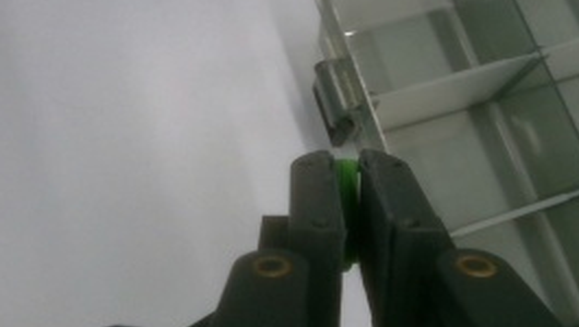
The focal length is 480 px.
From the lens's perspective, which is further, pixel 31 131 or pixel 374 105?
pixel 31 131

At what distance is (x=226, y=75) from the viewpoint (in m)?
0.198

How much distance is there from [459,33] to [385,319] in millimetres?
162

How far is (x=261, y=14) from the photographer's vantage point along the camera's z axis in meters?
0.205

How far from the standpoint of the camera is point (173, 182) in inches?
7.36

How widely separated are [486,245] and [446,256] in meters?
0.125

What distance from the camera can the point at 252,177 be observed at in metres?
0.188

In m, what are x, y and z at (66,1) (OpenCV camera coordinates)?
(-0.096, -0.070, 0.205)

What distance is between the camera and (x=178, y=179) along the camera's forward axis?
0.187 meters

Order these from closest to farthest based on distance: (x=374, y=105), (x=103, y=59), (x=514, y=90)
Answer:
(x=374, y=105) < (x=514, y=90) < (x=103, y=59)

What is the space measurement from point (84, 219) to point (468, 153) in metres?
0.153

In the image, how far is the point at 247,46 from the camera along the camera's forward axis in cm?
20.2

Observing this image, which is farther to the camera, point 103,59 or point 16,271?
point 103,59

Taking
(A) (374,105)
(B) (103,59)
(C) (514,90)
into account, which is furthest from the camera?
(B) (103,59)

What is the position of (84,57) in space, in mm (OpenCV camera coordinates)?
(-86, -44, 199)

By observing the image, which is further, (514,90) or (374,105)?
(514,90)

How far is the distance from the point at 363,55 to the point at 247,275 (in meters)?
0.152

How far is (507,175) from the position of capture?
0.619 feet

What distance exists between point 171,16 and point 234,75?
3.9cm

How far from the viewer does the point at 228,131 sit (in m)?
0.192

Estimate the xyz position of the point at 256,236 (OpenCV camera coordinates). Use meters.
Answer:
(-0.012, 0.028, 0.182)

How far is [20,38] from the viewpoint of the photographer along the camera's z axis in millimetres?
201

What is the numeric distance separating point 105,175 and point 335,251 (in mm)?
139
